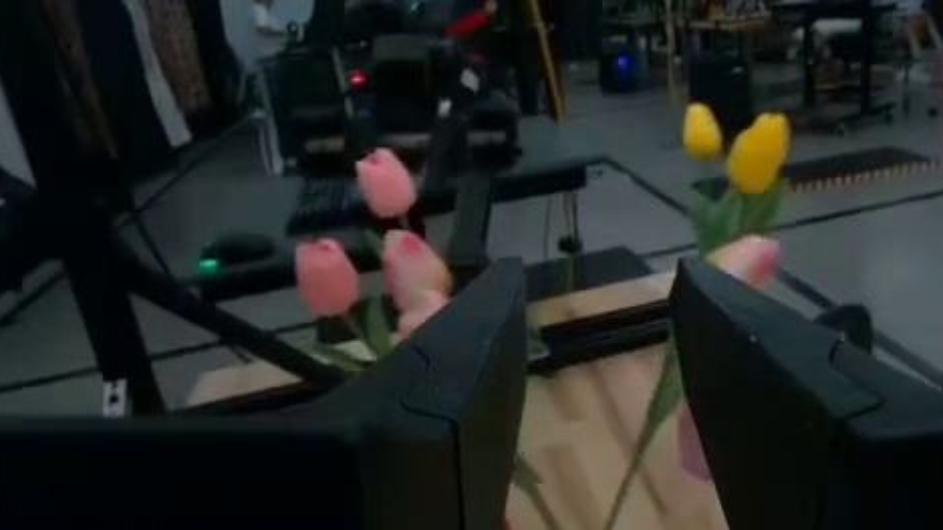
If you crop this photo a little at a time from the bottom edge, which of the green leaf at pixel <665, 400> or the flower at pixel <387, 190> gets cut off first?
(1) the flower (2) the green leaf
2
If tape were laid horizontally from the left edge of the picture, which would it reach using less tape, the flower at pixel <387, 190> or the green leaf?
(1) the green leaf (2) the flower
2
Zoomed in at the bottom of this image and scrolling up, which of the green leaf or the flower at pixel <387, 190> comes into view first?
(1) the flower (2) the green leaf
2
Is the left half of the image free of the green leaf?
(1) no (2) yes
2
